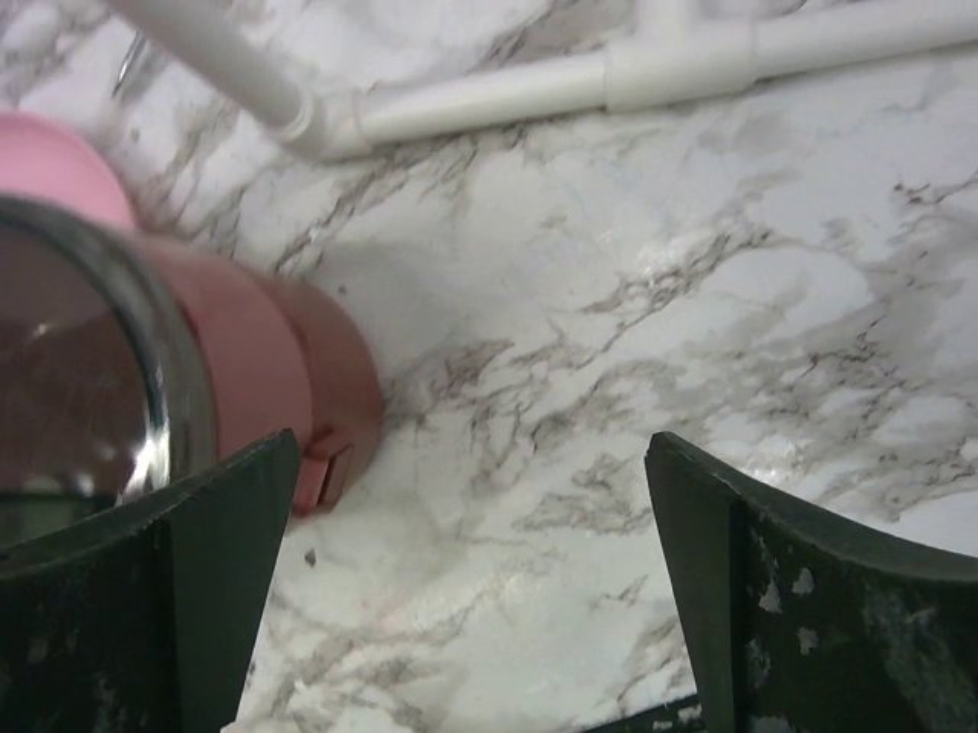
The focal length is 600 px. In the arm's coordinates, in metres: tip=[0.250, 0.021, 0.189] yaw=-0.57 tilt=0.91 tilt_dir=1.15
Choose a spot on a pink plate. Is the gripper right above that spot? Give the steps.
Pink plate: at (49, 164)
Where the gripper would land: (548, 416)
Error right in the picture ≈ -0.301 m
Error up in the picture ≈ 0.157 m
Picture right, in the arm's axes = (cos(yaw), sin(yaw)) = (cos(-0.57), sin(-0.57)) = (0.842, -0.540)
Picture up, in the arm's axes = (-sin(yaw), cos(yaw)) = (0.540, 0.842)
Move = error right · picture right + error up · picture up = -0.301 · (0.842, -0.540) + 0.157 · (0.540, 0.842) = (-0.169, 0.295) m
Target = tip + move = (0.250, 0.021) + (-0.169, 0.295) = (0.081, 0.316) m
Distance to move = √((-0.169)² + 0.295²) = 0.340 m
Lined up (within 0.02 m)? 0.340 ≥ 0.02, so no
